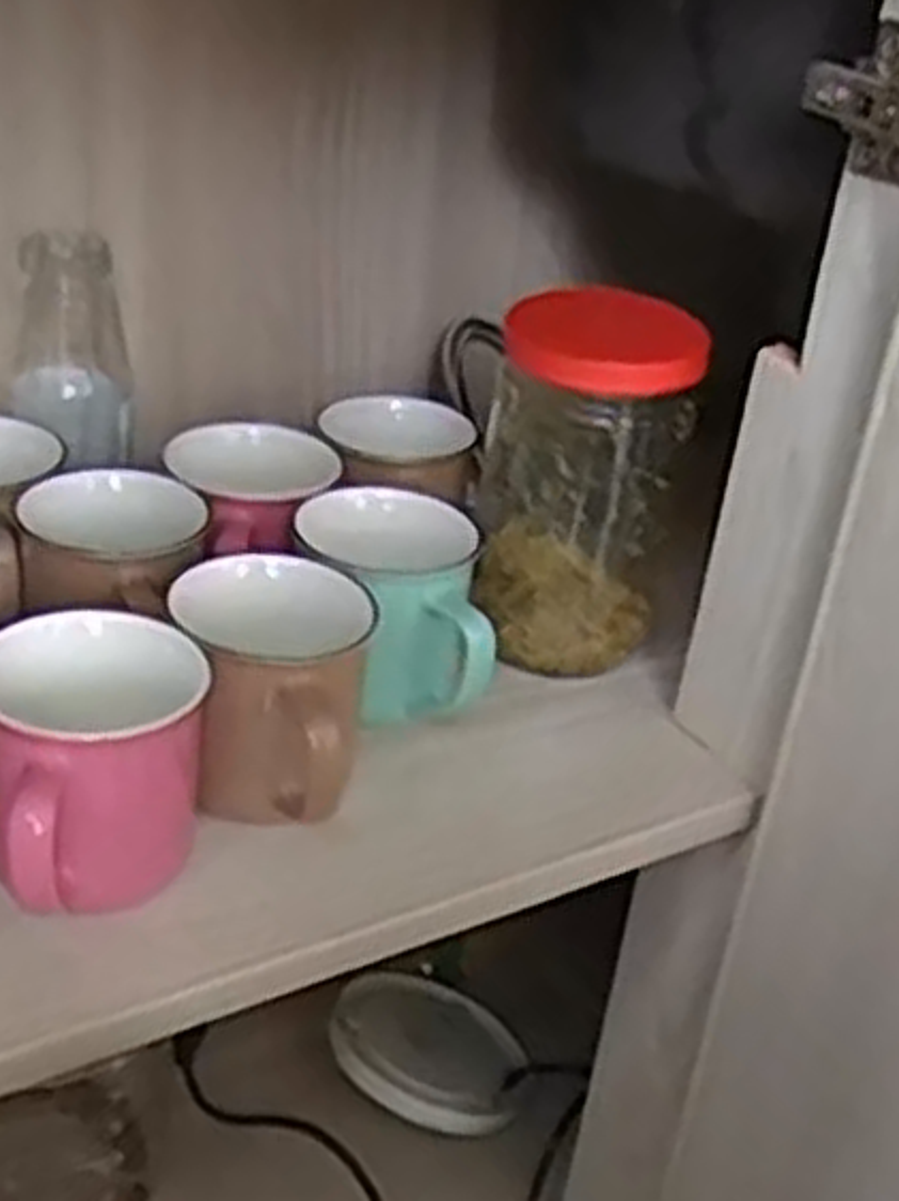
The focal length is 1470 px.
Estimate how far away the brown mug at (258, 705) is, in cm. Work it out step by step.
Edge pixels: (271, 553), (271, 824)
Actual size ≈ 11.1 cm
Apparent size = 824 − 553 = 271 px
Depth = focal length × actual size ÷ apparent size = 1470 × 11.1 ÷ 271 = 60.2 cm
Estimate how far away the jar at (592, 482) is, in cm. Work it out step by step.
Edge pixels: (595, 285), (509, 665)
Actual size ≈ 19.1 cm
Apparent size = √((595 − 509)² + (665 − 285)²) = 390 px
Depth = focal length × actual size ÷ apparent size = 1470 × 19.1 ÷ 390 = 72.0 cm
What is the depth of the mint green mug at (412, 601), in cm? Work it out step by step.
Edge pixels: (394, 488), (394, 724)
Actual size ≈ 10.8 cm
Apparent size = 724 − 488 = 236 px
Depth = focal length × actual size ÷ apparent size = 1470 × 10.8 ÷ 236 = 67.3 cm
